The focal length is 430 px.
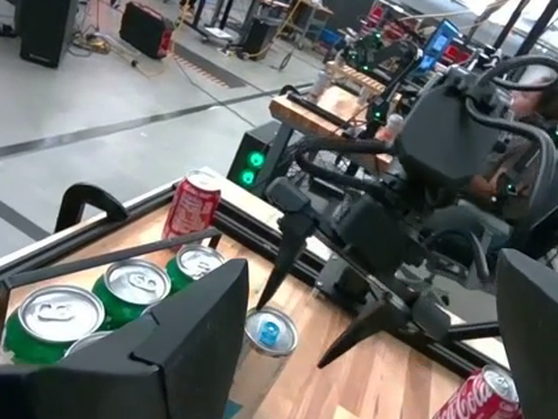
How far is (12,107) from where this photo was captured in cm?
261.5

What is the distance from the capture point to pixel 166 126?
3239 mm

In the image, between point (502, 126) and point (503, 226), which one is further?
point (503, 226)

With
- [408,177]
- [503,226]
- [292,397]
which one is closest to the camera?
[408,177]

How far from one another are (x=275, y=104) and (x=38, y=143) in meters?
1.450

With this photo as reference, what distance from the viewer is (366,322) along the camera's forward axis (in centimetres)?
34.1

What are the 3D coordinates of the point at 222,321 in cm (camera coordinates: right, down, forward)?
(-1.1, 2.2, 8.6)

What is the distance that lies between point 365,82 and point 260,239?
1627 mm

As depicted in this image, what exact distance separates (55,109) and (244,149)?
4.399 ft

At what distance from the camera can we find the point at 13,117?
2.526 m

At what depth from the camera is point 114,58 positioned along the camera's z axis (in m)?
3.996

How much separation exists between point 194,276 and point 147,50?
442.4cm

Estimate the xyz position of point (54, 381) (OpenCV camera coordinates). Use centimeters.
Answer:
(-2.2, 1.7, 4.3)

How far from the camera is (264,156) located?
2.294 m

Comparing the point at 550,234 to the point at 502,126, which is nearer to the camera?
the point at 502,126

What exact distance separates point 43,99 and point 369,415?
9.768 feet

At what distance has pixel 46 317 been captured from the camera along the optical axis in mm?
306

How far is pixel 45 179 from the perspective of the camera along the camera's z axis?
216.5cm

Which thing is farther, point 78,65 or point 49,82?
point 78,65

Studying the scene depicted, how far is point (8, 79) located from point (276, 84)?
3033 millimetres

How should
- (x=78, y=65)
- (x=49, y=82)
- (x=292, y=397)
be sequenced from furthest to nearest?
(x=78, y=65)
(x=49, y=82)
(x=292, y=397)

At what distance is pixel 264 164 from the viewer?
2166 millimetres

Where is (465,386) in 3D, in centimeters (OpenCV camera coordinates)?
(24.8, 23.6, 54.9)
